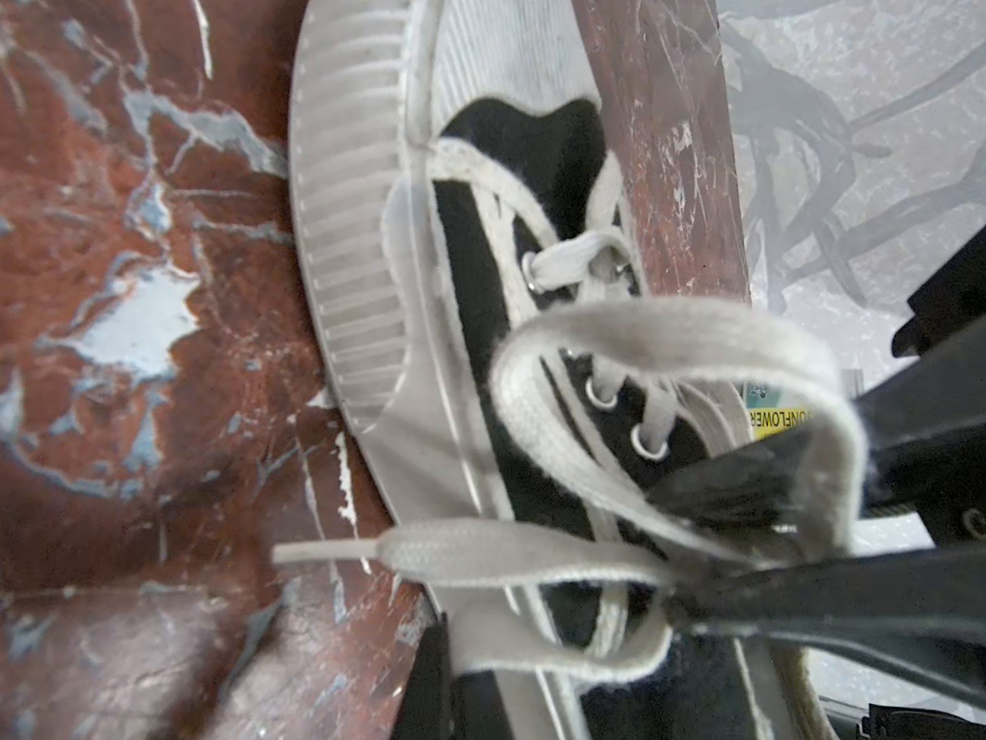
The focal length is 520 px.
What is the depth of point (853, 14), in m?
0.486
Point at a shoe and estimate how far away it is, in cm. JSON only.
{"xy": [651, 725], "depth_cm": 10.3}
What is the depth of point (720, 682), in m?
0.100
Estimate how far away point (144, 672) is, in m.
0.083
